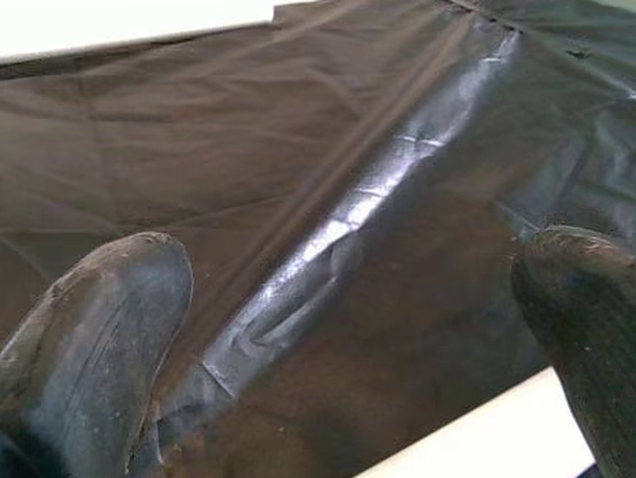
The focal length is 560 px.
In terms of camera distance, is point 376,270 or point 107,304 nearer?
point 107,304

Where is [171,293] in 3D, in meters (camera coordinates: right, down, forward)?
(-0.024, 0.009, 0.090)

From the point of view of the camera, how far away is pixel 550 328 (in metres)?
0.09

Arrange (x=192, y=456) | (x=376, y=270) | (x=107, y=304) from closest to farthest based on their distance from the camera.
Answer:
(x=107, y=304) → (x=192, y=456) → (x=376, y=270)

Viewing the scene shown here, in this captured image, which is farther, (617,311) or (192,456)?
(192,456)

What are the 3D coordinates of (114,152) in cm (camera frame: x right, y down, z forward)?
(-12.9, -5.4, 34.9)

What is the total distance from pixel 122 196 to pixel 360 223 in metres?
0.14

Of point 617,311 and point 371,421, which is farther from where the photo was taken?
point 371,421

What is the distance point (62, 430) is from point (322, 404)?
0.15m

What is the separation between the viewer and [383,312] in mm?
240

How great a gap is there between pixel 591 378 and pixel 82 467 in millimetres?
68

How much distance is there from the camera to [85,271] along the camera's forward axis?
7.5 cm

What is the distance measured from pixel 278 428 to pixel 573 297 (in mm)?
140

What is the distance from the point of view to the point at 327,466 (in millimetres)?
188

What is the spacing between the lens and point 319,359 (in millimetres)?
222

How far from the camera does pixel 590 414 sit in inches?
3.19

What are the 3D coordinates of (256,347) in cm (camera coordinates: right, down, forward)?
(-2.4, 4.3, 22.1)

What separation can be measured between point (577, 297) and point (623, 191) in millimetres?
260

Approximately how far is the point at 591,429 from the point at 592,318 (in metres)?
0.02

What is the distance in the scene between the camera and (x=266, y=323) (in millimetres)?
229

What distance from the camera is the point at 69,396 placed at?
0.199 ft

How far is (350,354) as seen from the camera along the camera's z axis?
224 mm

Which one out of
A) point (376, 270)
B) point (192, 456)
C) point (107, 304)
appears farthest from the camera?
point (376, 270)
